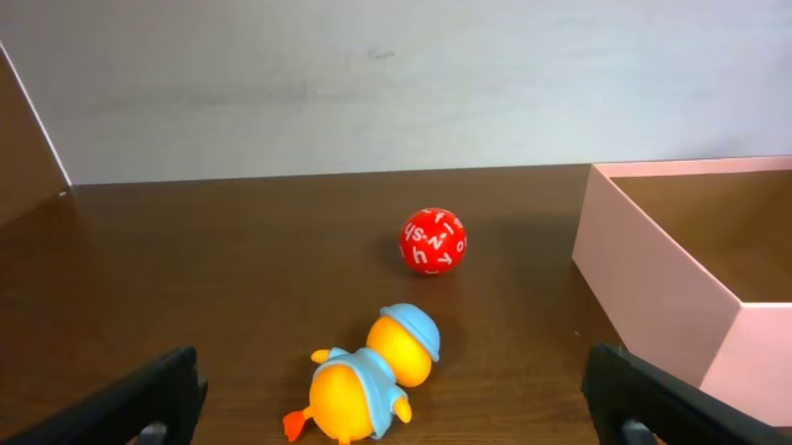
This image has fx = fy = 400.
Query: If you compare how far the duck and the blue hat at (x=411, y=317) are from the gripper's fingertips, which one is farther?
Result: The blue hat.
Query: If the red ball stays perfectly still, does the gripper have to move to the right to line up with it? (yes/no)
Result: Yes.
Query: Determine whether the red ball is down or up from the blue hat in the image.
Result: Up.
